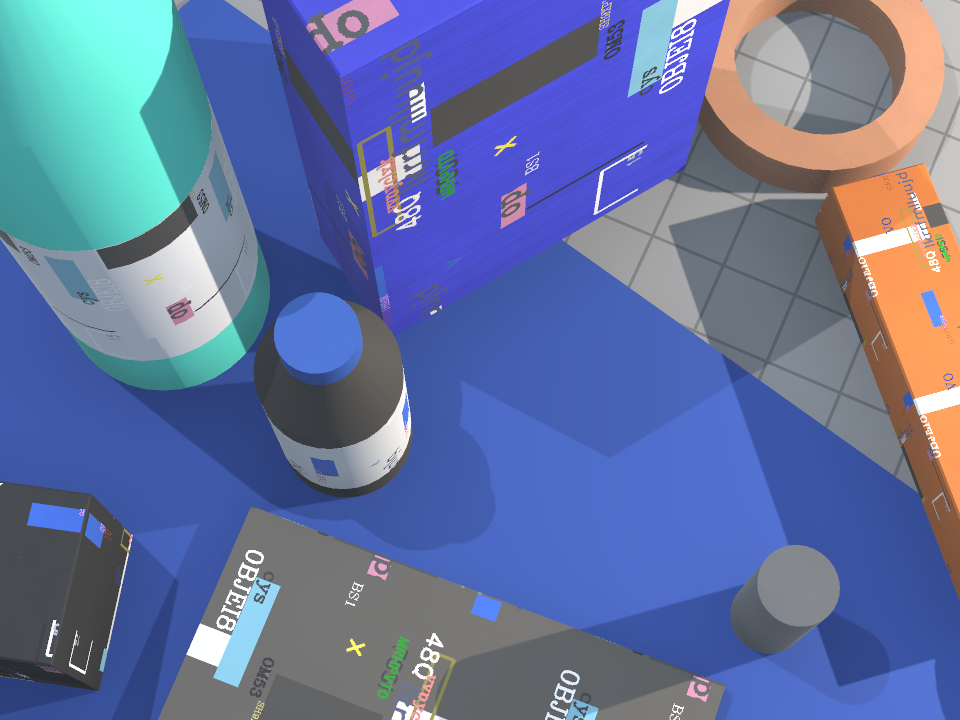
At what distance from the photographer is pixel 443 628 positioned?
0.635 meters

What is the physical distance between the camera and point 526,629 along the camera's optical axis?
2.083 feet

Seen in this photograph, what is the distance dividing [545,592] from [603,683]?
0.045 metres

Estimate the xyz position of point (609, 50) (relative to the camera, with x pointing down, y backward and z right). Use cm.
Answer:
(-10.8, -55.4, 4.5)

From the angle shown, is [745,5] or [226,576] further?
[745,5]

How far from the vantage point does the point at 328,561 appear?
0.644 metres

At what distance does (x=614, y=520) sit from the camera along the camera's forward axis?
65.9 centimetres

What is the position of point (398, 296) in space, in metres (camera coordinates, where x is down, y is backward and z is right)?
(-0.026, -0.646, -0.033)

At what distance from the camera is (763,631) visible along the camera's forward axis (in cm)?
60.5

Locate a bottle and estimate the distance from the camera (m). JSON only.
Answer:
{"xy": [335, 394], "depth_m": 0.564}

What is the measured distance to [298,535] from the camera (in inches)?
25.49

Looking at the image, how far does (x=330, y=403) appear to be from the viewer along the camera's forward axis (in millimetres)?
567

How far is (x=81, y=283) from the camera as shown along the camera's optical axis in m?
0.560

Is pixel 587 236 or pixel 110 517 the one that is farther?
pixel 587 236

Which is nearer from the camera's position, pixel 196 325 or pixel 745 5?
pixel 196 325

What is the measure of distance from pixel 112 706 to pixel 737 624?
25.3cm

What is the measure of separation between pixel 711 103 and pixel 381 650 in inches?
10.87

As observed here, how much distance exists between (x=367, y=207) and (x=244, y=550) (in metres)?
0.170
